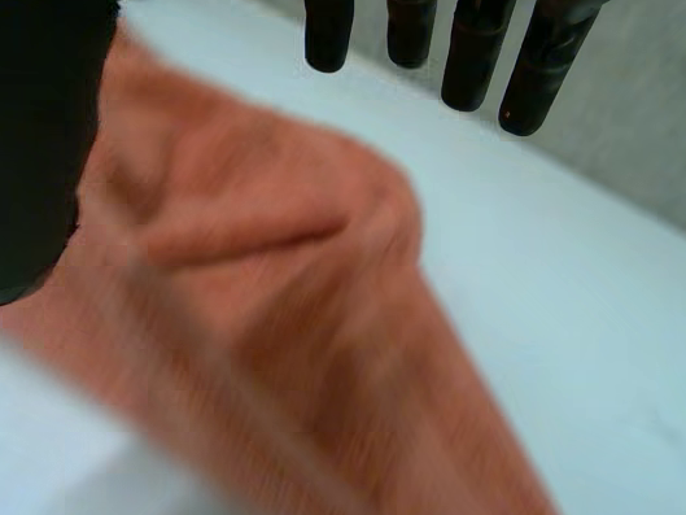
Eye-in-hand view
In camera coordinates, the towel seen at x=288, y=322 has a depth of 10.7 inches.
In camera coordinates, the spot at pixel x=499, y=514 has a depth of 8.9 inches.
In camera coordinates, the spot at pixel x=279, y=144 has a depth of 15.2 inches.
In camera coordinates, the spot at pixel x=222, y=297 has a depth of 10.6 inches.
